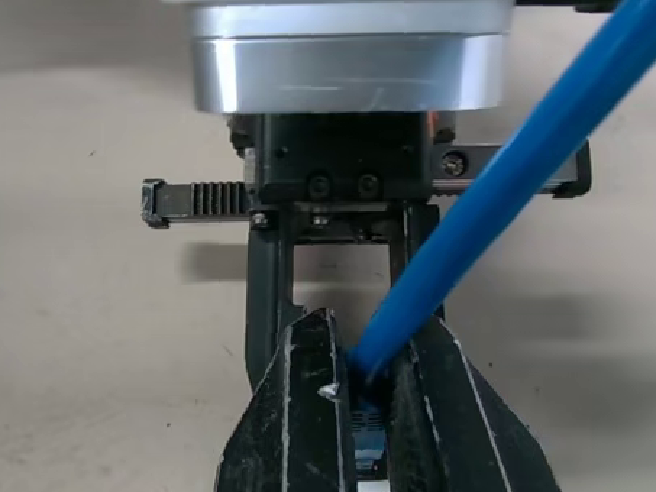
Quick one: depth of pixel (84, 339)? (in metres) It's about 0.156 meters away.
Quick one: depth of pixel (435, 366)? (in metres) It's about 0.074 meters away.
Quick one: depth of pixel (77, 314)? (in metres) It's about 0.160 meters away.
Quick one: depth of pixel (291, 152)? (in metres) It's about 0.117 meters away.
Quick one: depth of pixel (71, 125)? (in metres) It's about 0.197 meters away.
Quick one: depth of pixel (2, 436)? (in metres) It's about 0.141 meters away.
